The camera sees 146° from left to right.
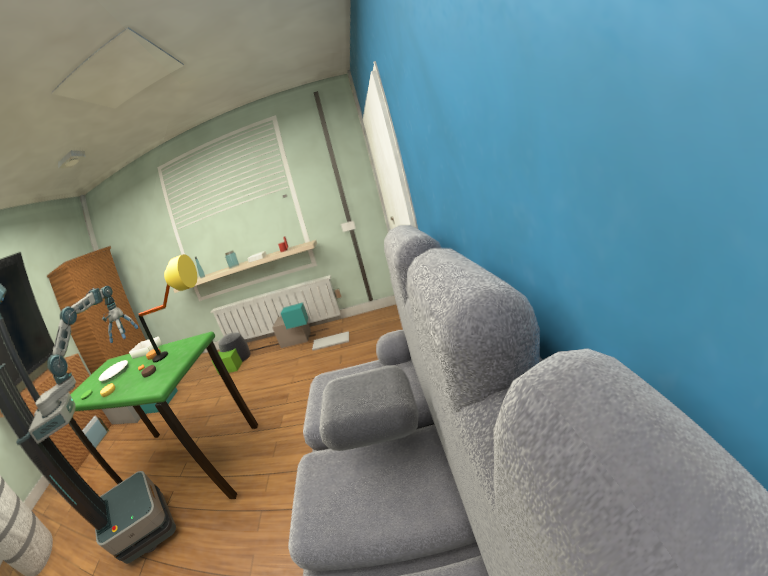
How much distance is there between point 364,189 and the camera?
10.129 feet

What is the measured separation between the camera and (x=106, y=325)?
242.6cm

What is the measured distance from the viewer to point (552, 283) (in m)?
0.480

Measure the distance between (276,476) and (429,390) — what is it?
125.9 cm

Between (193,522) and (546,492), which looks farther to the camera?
(193,522)

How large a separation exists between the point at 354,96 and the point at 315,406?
288.3 cm

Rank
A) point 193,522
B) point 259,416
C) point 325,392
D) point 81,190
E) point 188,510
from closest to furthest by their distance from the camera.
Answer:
point 325,392, point 193,522, point 188,510, point 259,416, point 81,190

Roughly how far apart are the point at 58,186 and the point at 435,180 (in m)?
4.039

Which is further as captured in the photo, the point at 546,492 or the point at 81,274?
the point at 81,274

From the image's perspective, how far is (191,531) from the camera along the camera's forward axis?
1054 millimetres

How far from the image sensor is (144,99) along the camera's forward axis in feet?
5.030

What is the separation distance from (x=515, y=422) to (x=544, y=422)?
1.34 inches

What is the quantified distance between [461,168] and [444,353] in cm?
52.5

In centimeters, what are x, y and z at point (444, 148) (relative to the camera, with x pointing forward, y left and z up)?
(82.9, -18.2, 41.9)

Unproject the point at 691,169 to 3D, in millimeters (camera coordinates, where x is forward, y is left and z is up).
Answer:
(156, -281, 108)

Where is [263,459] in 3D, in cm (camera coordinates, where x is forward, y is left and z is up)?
(160.6, 76.9, -109.4)

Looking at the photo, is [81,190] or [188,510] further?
[81,190]

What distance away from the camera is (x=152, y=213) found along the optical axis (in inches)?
111.96

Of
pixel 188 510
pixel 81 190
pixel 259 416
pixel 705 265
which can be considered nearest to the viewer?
pixel 705 265

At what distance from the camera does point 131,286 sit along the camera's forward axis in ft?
10.069

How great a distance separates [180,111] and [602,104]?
3239mm

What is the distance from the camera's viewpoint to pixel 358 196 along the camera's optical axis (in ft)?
10.184

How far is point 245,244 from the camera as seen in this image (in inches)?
122.86
